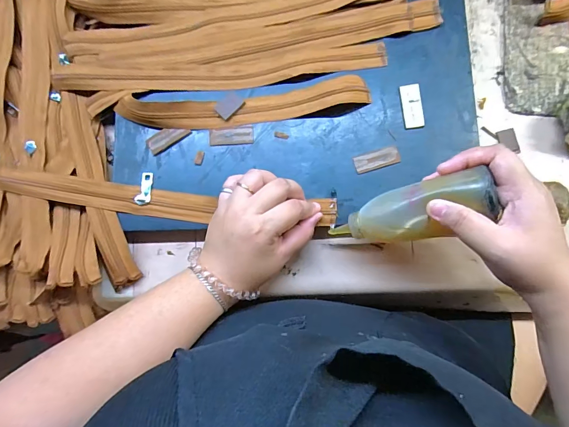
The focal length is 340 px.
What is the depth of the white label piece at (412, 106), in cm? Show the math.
Edge pixels: (408, 84), (415, 128)
Physical size ≈ 4.9 cm
Size in the image = √((415 - 408)² + (128 - 84)²) = 45 px
Depth = focal length · physical size / size in the image = 340 · 4.9 / 45 = 37.0 cm
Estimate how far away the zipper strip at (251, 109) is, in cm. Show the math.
Edge pixels: (123, 117), (369, 92)
Physical size ≈ 27.1 cm
Size in the image = √((369 - 123)² + (117 - 92)²) = 247 px
Depth = focal length · physical size / size in the image = 340 · 27.1 / 247 = 37.3 cm
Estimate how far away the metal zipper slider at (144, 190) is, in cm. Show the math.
Edge pixels: (151, 172), (140, 205)
Physical size ≈ 3.8 cm
Size in the image = √((151 - 140)² + (205 - 172)²) = 35 px
Depth = focal length · physical size / size in the image = 340 · 3.8 / 35 = 36.9 cm
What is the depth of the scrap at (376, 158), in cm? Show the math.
Edge pixels: (354, 166), (399, 153)
Physical size ≈ 5.1 cm
Size in the image = √((399 - 354)² + (166 - 153)²) = 47 px
Depth = focal length · physical size / size in the image = 340 · 5.1 / 47 = 36.9 cm
